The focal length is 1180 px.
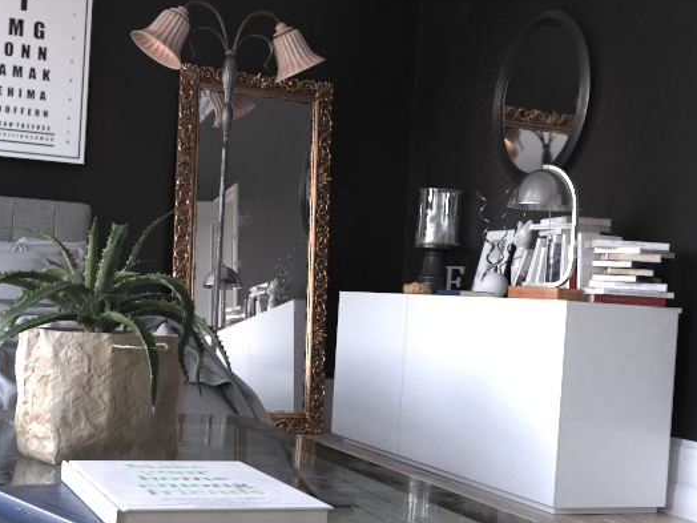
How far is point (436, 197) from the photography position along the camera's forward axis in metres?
6.81

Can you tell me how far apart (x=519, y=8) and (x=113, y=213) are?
2608 mm

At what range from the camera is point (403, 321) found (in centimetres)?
615

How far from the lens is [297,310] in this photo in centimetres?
728

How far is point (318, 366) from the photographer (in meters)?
7.30

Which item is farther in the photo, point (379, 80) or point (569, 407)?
point (379, 80)

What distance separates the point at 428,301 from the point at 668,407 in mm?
1393

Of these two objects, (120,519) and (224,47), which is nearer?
(120,519)

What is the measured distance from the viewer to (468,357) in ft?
18.0

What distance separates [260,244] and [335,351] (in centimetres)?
88

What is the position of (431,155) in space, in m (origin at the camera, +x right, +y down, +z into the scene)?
(0.52, -0.66, 7.46)

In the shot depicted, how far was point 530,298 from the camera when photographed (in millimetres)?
5106

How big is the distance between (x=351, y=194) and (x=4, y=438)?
226 inches

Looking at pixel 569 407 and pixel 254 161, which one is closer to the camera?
pixel 569 407

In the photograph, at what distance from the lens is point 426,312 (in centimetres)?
592

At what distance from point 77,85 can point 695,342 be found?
3.81 meters

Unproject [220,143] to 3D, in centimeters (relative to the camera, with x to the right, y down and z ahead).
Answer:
(-78, -71, 719)

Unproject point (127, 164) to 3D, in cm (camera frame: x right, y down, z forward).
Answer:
(-132, -57, 703)

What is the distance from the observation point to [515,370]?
5092 mm

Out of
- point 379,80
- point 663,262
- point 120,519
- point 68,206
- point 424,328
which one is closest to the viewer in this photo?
point 120,519

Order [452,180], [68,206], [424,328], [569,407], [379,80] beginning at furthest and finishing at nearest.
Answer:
[379,80], [452,180], [68,206], [424,328], [569,407]

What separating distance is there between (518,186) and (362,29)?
111 inches

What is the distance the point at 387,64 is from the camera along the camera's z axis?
7698 mm
